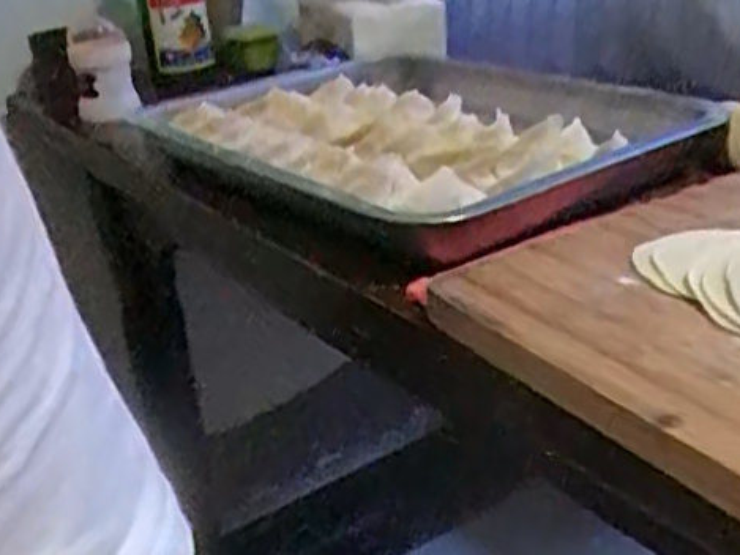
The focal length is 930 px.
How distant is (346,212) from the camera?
478mm

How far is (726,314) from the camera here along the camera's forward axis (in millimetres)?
360

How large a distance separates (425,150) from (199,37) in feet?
1.461

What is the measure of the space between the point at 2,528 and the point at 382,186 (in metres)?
0.323

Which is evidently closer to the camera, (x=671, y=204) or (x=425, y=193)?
(x=671, y=204)

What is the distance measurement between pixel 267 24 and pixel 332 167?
572mm

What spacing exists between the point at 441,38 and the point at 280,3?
0.792ft

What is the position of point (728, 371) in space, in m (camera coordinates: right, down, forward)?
(0.126, 0.033, 0.324)

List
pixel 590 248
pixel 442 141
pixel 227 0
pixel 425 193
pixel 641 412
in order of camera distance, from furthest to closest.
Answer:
pixel 227 0 > pixel 442 141 > pixel 425 193 > pixel 590 248 > pixel 641 412

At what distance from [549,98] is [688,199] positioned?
0.716 ft

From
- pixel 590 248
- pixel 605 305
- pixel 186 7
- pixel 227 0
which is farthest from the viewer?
pixel 227 0

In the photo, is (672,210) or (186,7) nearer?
(672,210)

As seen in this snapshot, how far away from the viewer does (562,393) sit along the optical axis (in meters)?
0.341

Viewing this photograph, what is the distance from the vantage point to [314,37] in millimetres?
896

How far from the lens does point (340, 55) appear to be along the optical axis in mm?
850

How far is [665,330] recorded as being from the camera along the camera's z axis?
1.149ft

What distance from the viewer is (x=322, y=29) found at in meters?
0.888

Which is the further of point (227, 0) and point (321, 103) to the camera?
point (227, 0)

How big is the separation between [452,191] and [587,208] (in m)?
0.075

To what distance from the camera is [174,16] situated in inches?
37.29

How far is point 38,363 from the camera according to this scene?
0.266 metres

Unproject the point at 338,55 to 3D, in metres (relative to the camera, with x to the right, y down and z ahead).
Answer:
(-0.029, -0.203, 0.850)

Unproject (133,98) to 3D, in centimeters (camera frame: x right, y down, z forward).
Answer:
(-22.2, -16.8, 88.1)
